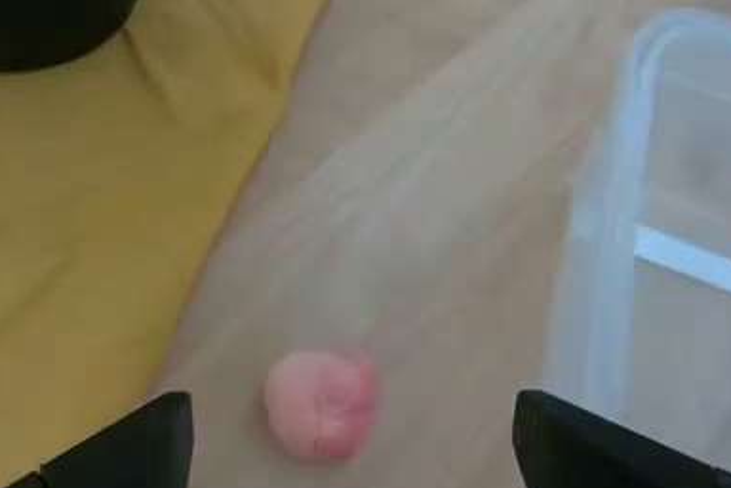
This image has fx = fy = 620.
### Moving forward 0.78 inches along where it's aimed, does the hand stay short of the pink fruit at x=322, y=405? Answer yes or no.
Yes.

